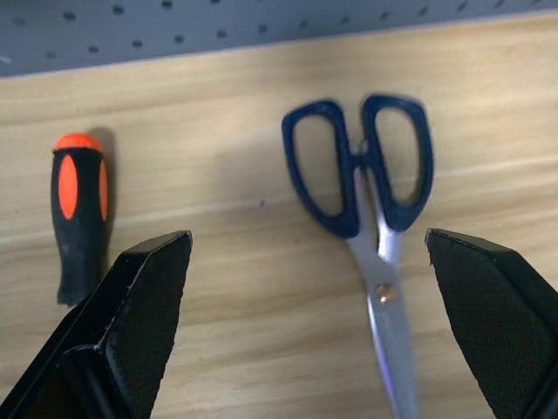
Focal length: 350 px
<question>How far does pixel (x=506, y=378) lie from the point of view of this shot?</question>
<answer>68 mm, roughly.</answer>
<question>Where along the depth axis is the scissors @ (x=370, y=227), counting from the camera?</question>
<answer>About 186 mm from the camera.</answer>
<question>How much larger is the depth of pixel (x=243, y=127) than that of pixel (x=515, y=385)?</question>
<answer>Pixel (x=243, y=127) sits 138 mm further back.</answer>
